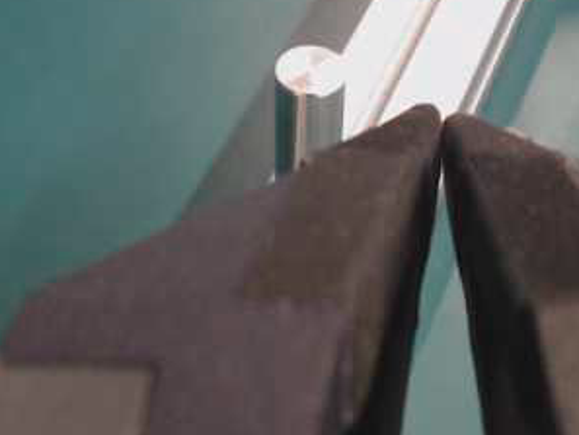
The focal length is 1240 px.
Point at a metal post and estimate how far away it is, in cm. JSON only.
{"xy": [307, 71], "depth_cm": 20.1}
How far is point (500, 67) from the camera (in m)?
0.32
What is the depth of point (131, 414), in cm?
7.0
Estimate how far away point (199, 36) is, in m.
0.32
